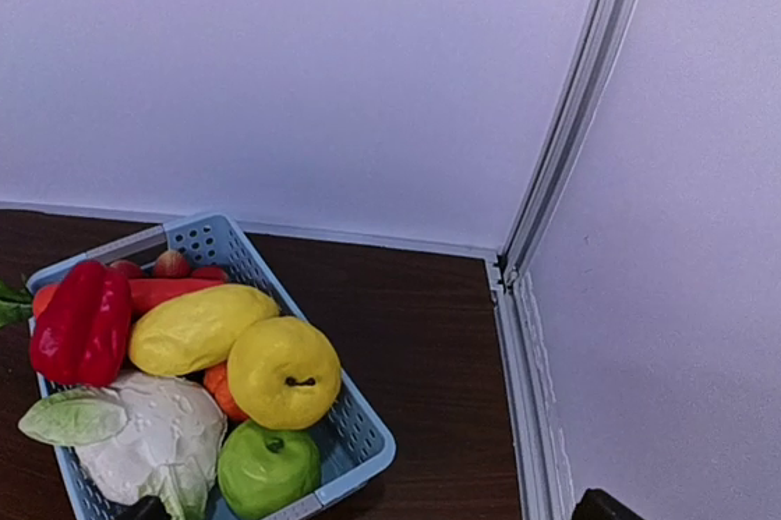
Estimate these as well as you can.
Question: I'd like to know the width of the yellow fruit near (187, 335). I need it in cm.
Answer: It measures about 5.4 centimeters.

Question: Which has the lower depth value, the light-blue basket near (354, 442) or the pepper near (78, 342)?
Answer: That's the pepper.

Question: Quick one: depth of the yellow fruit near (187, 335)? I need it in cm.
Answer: Roughly 31.3 centimeters.

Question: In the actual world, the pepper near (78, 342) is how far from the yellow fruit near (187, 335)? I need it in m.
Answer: About 0.078 meters, straight-line.

